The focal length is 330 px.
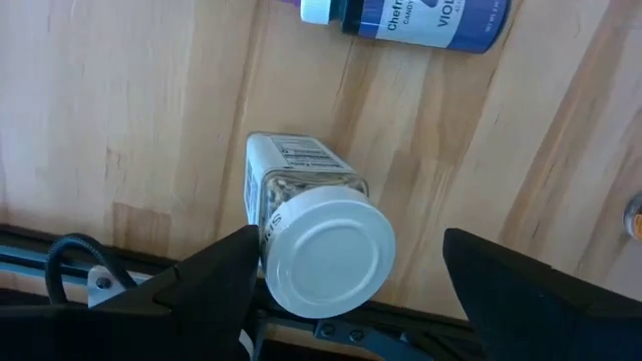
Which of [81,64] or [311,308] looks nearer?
[311,308]

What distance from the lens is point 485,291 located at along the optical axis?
0.276 feet

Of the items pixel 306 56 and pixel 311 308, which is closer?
pixel 311 308

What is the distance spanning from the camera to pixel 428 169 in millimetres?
179

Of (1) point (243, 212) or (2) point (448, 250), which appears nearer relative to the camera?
(2) point (448, 250)

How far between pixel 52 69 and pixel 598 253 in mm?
322

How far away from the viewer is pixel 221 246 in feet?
0.290

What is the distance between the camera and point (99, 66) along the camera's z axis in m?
0.164

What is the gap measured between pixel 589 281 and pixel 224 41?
25.4 centimetres

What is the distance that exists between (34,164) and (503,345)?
0.232 meters

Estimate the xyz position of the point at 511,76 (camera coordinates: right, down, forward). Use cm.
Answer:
(9.7, -5.6, 16.7)

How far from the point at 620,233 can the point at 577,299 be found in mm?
183

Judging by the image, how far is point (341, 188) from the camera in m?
0.099

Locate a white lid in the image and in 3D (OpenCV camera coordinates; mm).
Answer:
(326,255), at (1, 21, 94)

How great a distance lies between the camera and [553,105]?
17.1 cm

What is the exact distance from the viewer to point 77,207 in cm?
18.4

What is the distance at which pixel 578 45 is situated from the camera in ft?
0.537

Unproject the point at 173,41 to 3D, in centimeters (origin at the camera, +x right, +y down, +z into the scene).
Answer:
(-7.5, -7.1, 16.1)
